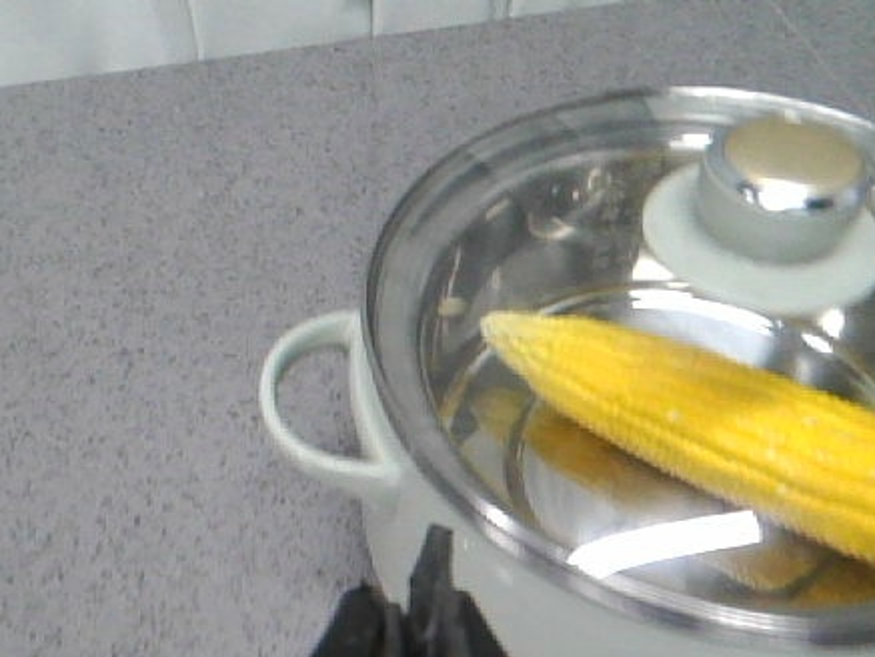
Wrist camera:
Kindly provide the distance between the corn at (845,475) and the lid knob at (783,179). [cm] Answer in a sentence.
A string stretched from the corn at (845,475) to the lid knob at (783,179) would measure 11.4cm.
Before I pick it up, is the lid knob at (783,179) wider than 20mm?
yep
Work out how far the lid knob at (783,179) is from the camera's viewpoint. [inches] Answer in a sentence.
The distance from the camera to the lid knob at (783,179) is 10.5in.
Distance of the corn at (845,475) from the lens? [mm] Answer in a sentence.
The corn at (845,475) appears at a camera distance of 332mm.
